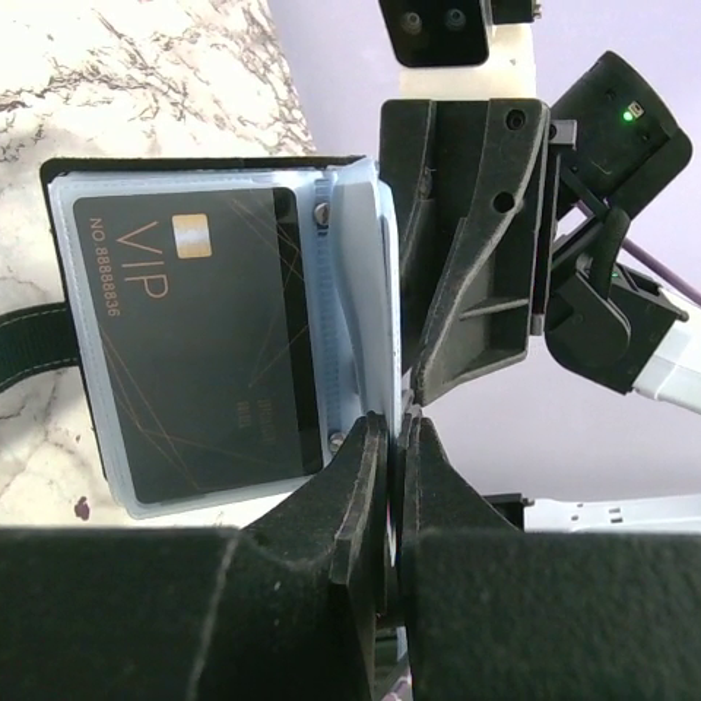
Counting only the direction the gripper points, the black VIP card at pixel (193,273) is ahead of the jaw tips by 0.03 meters.
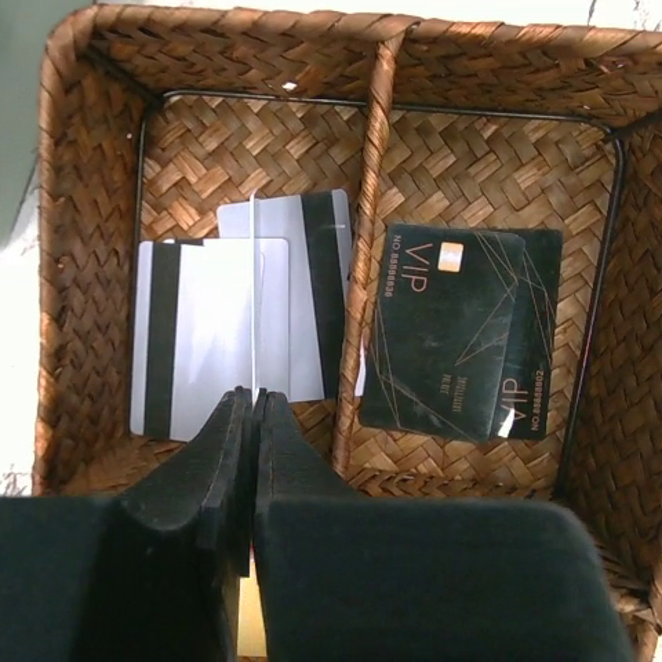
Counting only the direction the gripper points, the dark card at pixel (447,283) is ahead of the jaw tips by 0.08 meters.
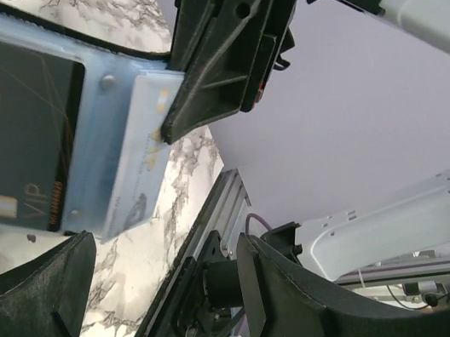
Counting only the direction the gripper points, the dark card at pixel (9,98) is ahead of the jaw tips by 0.04 meters.
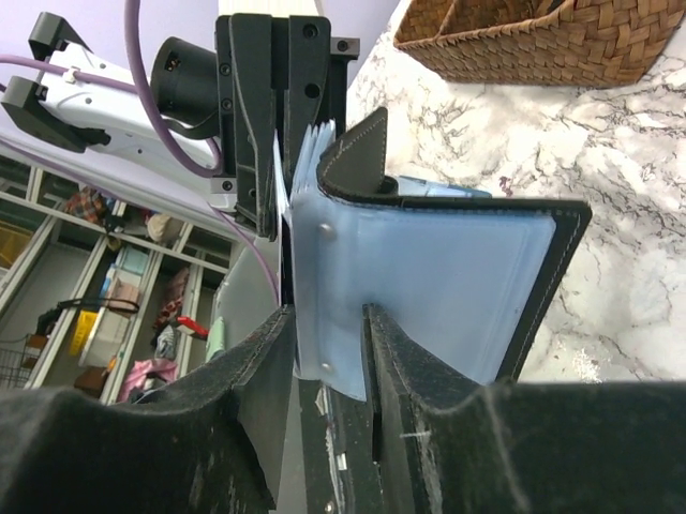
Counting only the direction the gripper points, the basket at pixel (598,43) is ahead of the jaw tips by 0.18 meters.
